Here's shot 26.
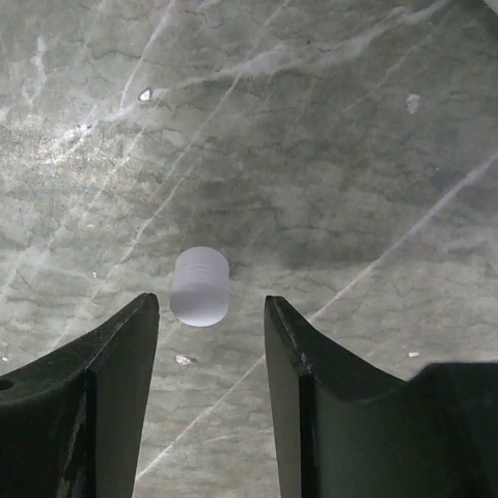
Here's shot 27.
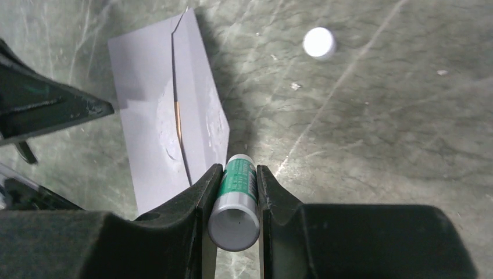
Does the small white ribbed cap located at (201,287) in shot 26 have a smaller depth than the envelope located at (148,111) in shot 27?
Yes.
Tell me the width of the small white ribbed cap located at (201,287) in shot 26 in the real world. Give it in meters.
0.020 m.
